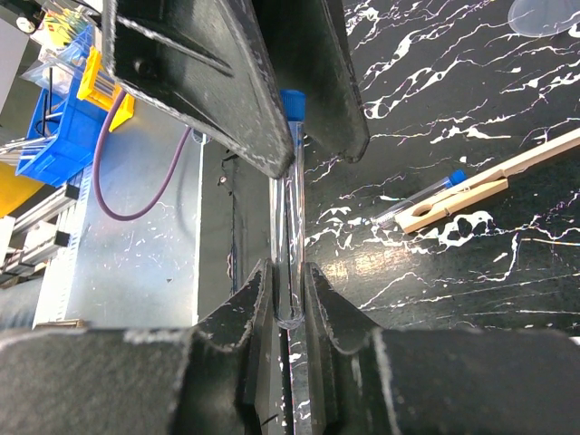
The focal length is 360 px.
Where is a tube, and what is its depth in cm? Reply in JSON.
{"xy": [286, 189], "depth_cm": 12.3}
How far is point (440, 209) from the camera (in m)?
0.291
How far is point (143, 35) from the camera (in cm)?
13.0
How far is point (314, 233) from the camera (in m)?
0.371
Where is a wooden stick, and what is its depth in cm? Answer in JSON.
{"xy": [490, 181], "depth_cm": 28.2}
